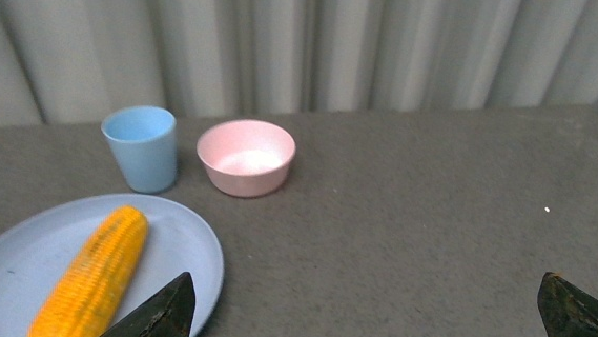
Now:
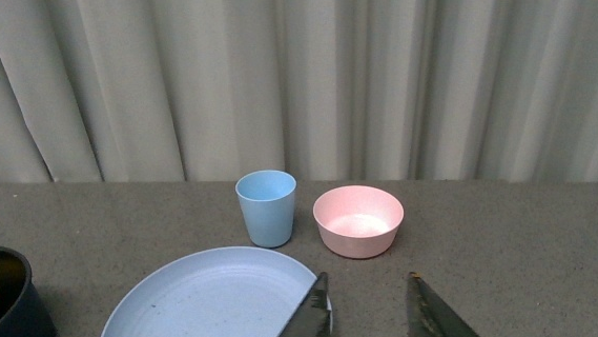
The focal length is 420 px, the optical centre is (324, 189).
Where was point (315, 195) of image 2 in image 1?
[200, 133]
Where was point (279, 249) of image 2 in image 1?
[162, 193]
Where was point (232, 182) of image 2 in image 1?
[99, 124]
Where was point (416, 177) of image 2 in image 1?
[310, 108]
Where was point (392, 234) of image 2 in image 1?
[284, 170]
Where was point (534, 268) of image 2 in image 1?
[421, 193]
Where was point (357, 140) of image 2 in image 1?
[244, 71]
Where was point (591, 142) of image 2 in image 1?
[472, 70]
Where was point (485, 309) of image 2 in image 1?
[376, 236]
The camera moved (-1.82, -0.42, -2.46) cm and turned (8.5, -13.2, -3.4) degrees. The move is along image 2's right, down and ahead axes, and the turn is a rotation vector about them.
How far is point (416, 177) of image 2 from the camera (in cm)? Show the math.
Same point in image 1: (310, 108)
Lens distortion: small
Corrected for the turn = (310, 108) rotated by (-8.5, 13.2, 3.4) degrees = (410, 173)
Parallax in x = 410 - 416 = -6 px, too small to triangulate
Depth by eye ≈ 75.5 cm
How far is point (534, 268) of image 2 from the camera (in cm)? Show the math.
Same point in image 1: (421, 193)
Lens distortion: small
Corrected for the turn = (421, 193) rotated by (-8.5, 13.2, 3.4) degrees = (531, 269)
Parallax in x = 531 - 534 = -3 px, too small to triangulate
Depth by eye ≈ 52.1 cm
